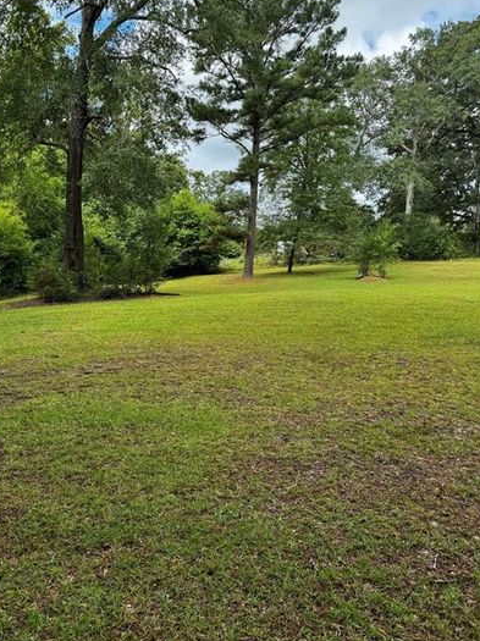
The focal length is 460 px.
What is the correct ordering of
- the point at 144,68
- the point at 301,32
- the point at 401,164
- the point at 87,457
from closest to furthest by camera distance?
1. the point at 87,457
2. the point at 144,68
3. the point at 301,32
4. the point at 401,164

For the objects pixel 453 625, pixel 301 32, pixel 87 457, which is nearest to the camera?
pixel 453 625

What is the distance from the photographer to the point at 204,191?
28.7 metres

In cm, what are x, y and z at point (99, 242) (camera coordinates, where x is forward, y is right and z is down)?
(1611, -504, -280)

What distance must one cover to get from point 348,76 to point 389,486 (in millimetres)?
17304

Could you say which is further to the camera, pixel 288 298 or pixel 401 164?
pixel 401 164

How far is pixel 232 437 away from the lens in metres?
2.62

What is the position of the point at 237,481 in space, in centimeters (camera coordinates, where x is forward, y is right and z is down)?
(216, -1, 76)

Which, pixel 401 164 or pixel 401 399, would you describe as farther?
pixel 401 164

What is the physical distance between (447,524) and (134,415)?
1831 millimetres

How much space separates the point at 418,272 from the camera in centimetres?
1699

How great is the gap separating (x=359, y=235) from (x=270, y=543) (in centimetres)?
1634

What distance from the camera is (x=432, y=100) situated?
2504 cm

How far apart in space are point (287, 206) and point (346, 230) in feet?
8.27

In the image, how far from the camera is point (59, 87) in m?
9.13

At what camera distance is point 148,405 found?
311 centimetres

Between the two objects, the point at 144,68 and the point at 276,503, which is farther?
the point at 144,68

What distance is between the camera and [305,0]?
15.3 m

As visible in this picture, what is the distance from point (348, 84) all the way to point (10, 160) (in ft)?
40.7

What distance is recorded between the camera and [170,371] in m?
3.95

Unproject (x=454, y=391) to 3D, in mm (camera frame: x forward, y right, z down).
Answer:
(3474, 1588, 523)

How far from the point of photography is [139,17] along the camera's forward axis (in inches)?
424

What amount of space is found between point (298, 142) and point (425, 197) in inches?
538
